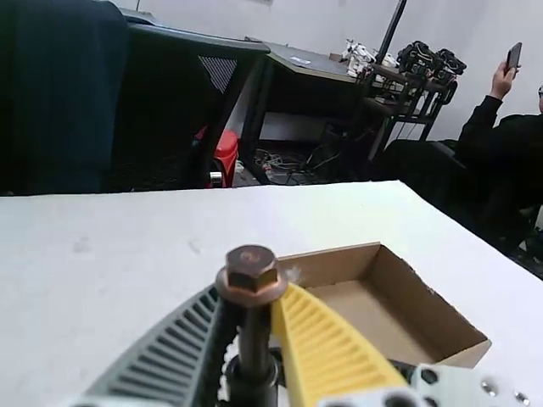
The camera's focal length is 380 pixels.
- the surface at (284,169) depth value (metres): 2.448
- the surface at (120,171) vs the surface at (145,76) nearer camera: surface at (145,76)
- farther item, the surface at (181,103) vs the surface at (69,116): surface at (181,103)
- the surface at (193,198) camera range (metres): 0.553
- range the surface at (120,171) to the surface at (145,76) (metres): 0.258
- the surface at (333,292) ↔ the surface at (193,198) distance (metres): 0.237
